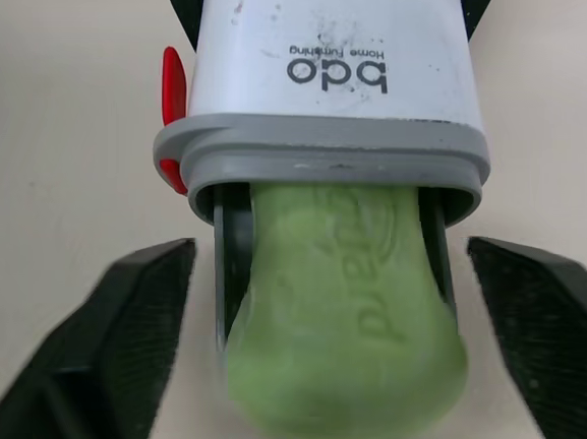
- I want to know how far the point at (383, 360) is from the camera.
a. 3.6 centimetres
b. 7.2 centimetres
- b
- how far apart the point at (333, 314) and the point at (339, 196)
a. 2.3 centimetres
b. 4.7 centimetres
c. 9.6 centimetres
d. 1.1 centimetres
- a
- Report the depth value at the point at (297, 10).
a. 8.8 centimetres
b. 5.0 centimetres
c. 2.8 centimetres
d. 1.6 centimetres
- a
- How much is the distance from the point at (297, 10) to the point at (273, 237)?
a. 5.1 centimetres
b. 3.1 centimetres
c. 1.9 centimetres
- a
- Estimate the distance from the camera to the point at (333, 314).
a. 4.4 centimetres
b. 12.2 centimetres
c. 7.4 centimetres
d. 20.3 centimetres
- c
- Tell me the distance between the point at (492, 290) and the point at (383, 360).
a. 1.7 centimetres
b. 3.7 centimetres
c. 0.8 centimetres
- b
- i need the depth for the point at (492, 290)
a. 6.0 centimetres
b. 9.1 centimetres
- b
- What is the depth value of the point at (273, 237)?
a. 3.8 centimetres
b. 7.9 centimetres
c. 1.9 centimetres
d. 0.9 centimetres
- b
